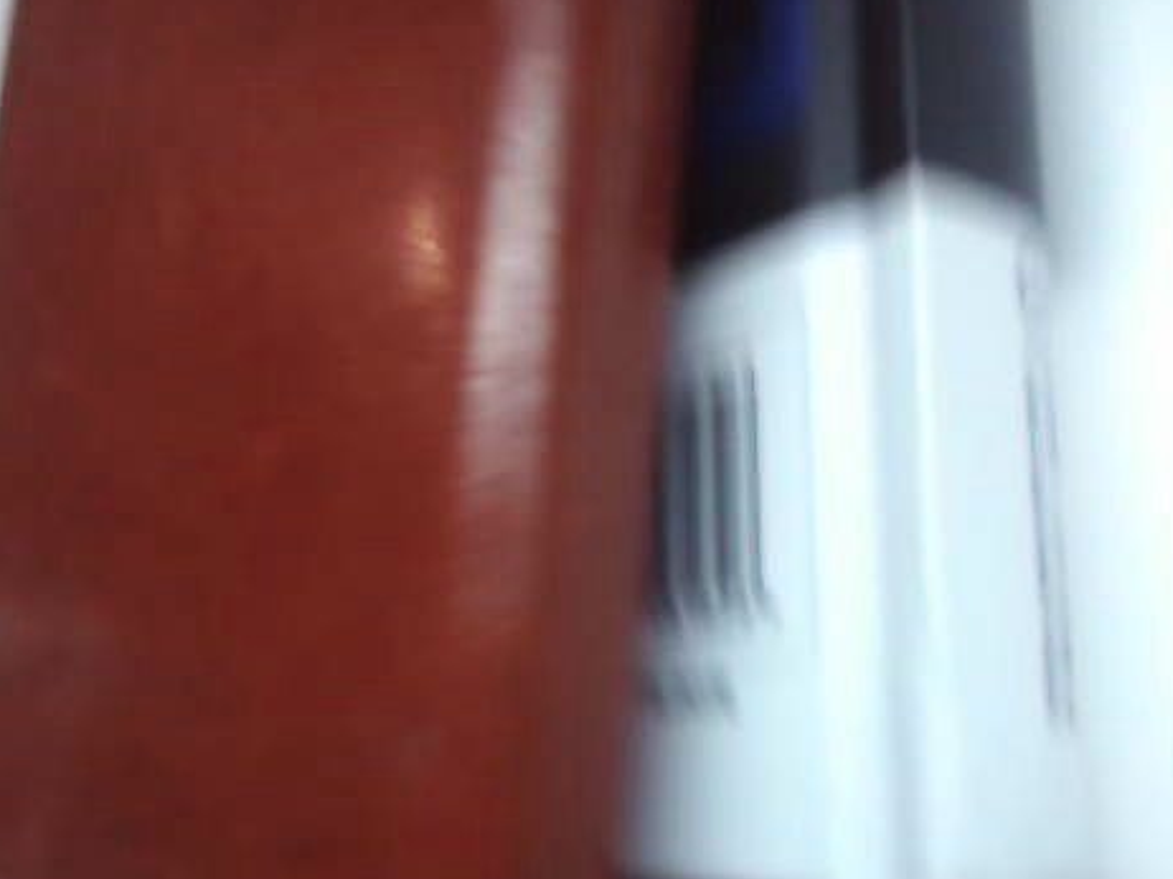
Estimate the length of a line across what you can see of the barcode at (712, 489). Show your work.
Physical size ≈ 2.3 cm
Opposite edges: (712, 372), (712, 623)
Size in pixels = 623 − 372 = 251 px
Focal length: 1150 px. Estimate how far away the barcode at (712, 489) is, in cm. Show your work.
Depth = focal length × physical size / size in pixels = 1150 × 2.3 / 251 = 10.5 cm
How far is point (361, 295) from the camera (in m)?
0.111
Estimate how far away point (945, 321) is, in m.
0.095
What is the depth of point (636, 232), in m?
0.094
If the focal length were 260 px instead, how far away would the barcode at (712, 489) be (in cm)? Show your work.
Depth = focal length × physical size / size in pixels = 260 × 2.3 / 251 = 2.4 cm
